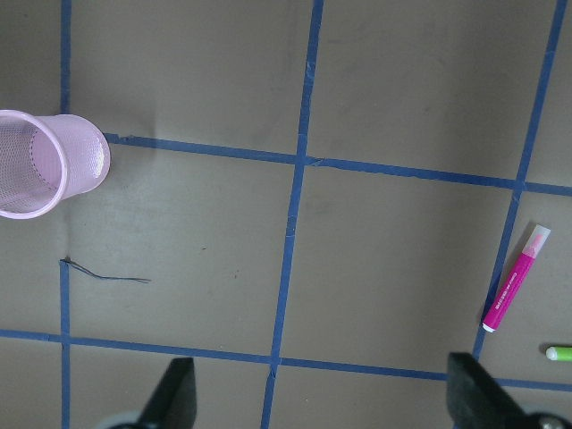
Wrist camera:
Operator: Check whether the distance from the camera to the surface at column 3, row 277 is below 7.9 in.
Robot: no
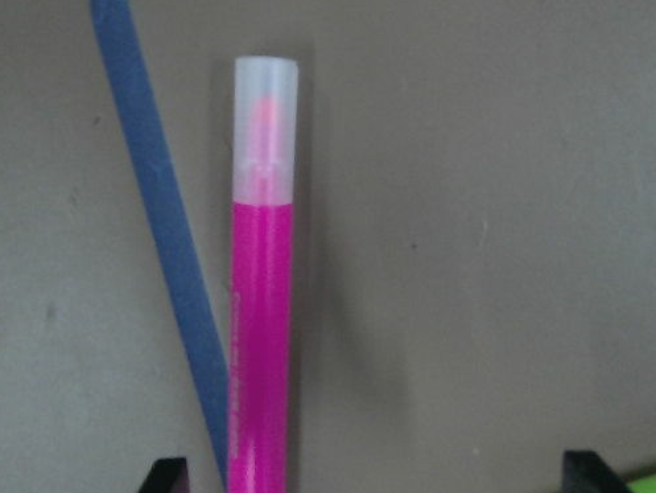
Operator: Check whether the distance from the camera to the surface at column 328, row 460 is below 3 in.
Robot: no
